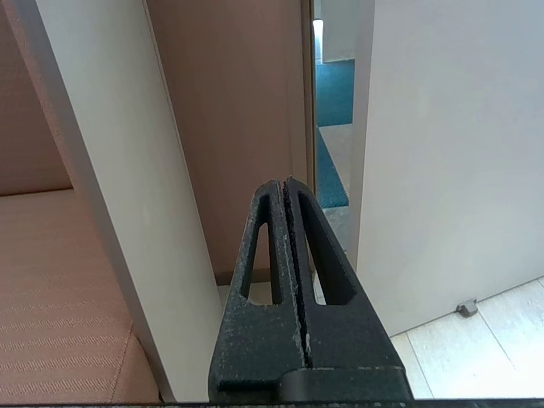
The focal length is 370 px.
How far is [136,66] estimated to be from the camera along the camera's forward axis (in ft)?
1.795

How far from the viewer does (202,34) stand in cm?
74.5

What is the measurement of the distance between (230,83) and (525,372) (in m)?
0.898

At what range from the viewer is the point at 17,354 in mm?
444

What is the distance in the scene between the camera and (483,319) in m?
0.929

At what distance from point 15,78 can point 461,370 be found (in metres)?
1.076

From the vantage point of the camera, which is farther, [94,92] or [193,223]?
[193,223]

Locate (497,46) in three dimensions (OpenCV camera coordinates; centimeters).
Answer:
(33.5, -23.5, 57.6)

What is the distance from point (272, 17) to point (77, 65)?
1.622ft

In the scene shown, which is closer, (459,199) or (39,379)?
(39,379)

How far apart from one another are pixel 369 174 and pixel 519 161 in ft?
1.061

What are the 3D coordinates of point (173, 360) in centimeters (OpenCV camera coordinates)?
(-15.2, 24.1, 55.7)

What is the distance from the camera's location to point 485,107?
2.070 ft

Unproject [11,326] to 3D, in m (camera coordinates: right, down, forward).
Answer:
(-0.356, 0.167, 0.477)

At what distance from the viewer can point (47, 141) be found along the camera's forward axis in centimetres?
70.8

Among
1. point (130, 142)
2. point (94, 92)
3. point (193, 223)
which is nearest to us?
point (94, 92)

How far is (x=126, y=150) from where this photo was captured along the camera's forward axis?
0.472m

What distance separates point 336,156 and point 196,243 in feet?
3.469

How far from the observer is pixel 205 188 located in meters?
0.943

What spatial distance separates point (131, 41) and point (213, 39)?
252 millimetres

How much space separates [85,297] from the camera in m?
0.505

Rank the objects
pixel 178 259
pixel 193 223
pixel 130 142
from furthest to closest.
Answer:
pixel 193 223 > pixel 178 259 > pixel 130 142

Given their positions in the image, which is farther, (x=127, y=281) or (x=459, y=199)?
(x=459, y=199)
